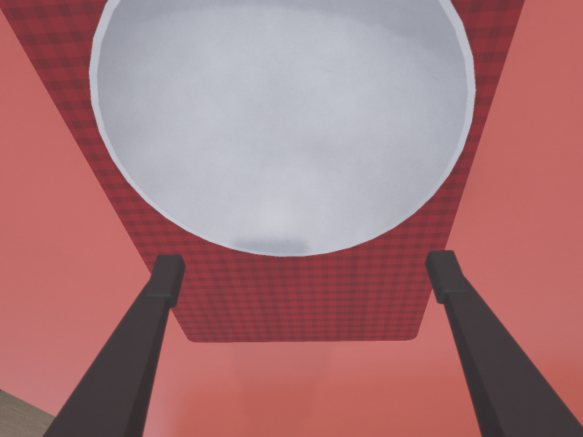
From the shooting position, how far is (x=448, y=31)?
0.477 ft

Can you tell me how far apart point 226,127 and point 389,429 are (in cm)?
59.2

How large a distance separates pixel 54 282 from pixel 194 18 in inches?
11.25

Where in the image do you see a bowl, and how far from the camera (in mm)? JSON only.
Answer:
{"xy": [283, 114], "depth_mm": 209}

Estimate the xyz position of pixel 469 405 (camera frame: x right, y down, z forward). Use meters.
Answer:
(0.249, 0.263, 0.528)

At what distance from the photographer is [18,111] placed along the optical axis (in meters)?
0.219

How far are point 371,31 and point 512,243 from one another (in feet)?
0.672

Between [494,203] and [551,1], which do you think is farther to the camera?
[494,203]

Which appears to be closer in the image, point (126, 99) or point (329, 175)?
point (126, 99)

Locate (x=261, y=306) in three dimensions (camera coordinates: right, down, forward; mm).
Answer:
(-29, 83, 356)

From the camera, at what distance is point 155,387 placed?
20.12 inches

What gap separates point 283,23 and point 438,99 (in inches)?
3.17

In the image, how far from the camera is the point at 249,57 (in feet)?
0.613

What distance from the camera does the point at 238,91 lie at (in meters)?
0.200

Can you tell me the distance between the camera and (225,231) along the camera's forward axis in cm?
23.3

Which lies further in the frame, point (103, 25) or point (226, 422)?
point (226, 422)

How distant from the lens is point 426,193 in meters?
0.200

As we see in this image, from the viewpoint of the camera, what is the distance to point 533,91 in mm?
202
